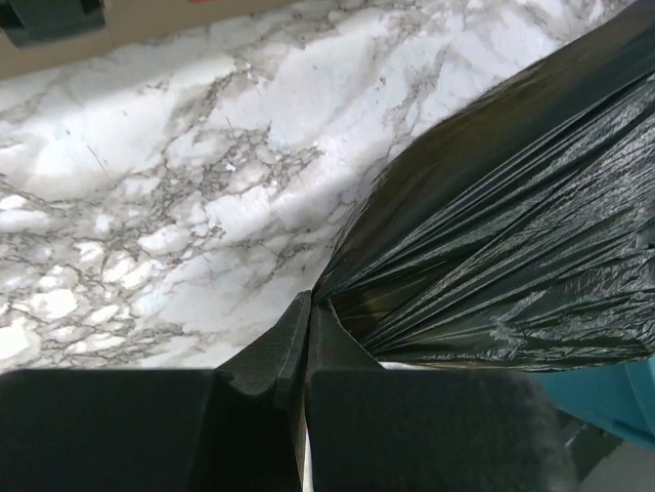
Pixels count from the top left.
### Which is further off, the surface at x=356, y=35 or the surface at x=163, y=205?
the surface at x=356, y=35

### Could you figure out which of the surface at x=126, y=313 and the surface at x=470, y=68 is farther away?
the surface at x=470, y=68

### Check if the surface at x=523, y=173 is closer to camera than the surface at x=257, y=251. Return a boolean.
true

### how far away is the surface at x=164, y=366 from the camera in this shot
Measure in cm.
33.3 cm

